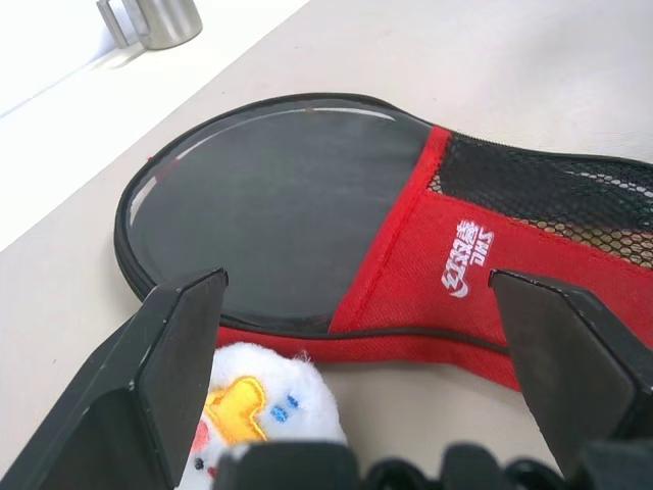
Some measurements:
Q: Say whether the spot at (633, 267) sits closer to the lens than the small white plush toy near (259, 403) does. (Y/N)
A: N.
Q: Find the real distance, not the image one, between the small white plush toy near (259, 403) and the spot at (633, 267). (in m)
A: Around 0.144 m, point to point.
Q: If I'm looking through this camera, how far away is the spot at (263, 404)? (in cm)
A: 12.1 cm.
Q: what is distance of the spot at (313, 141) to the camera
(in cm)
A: Looks like 24.4 cm.
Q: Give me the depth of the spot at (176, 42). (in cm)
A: Close to 50.8 cm.
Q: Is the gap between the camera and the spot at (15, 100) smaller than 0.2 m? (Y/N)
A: N.
